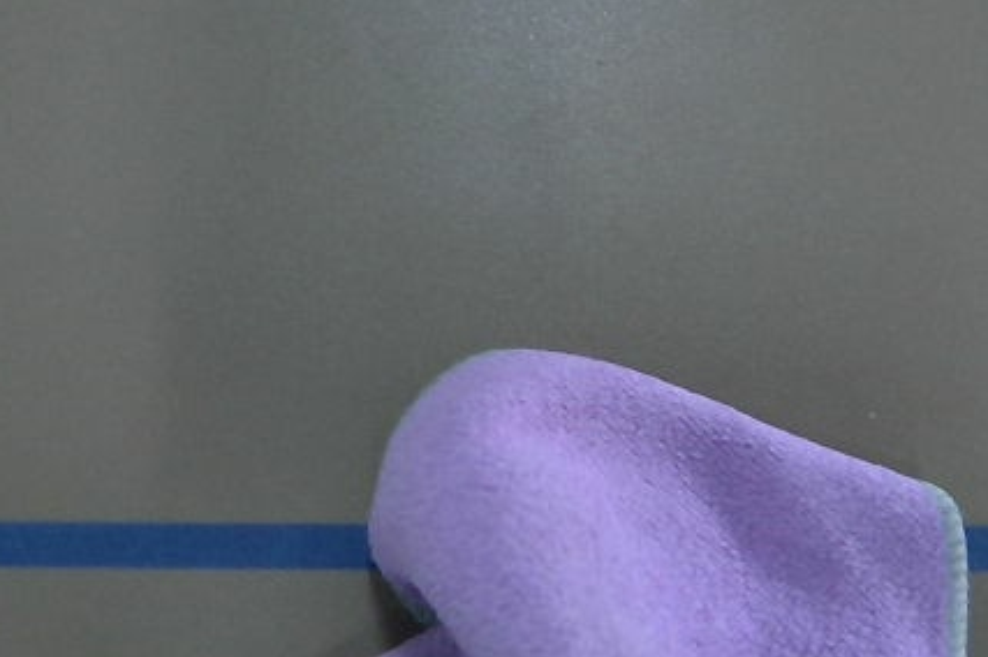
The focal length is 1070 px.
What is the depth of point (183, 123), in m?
0.27
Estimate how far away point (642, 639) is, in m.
0.20
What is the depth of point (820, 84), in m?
0.28
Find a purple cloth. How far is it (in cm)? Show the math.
Location: (635, 556)
Opposite edges: (378, 560), (963, 560)
Size in the image = 963 - 378 = 585 px
True size ≈ 12.7 cm
Distance from the camera = focal length * true size / size in the image = 1070 * 12.7 / 585 = 23.2 cm
